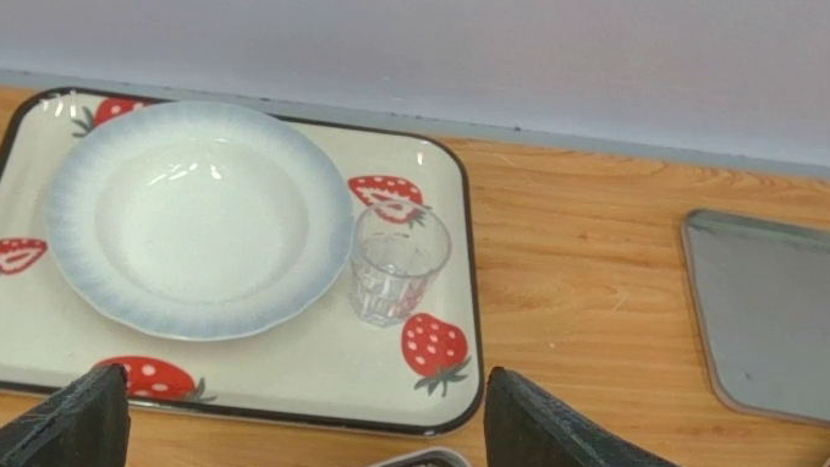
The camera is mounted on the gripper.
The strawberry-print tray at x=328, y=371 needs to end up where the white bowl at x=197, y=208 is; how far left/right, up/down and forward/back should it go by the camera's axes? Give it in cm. left by 9.4, then up by 11.3, then forward by 4.5
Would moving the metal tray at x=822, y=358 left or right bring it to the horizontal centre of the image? left
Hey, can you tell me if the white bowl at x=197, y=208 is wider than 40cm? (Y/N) N.
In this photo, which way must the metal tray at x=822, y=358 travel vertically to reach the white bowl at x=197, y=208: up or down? up
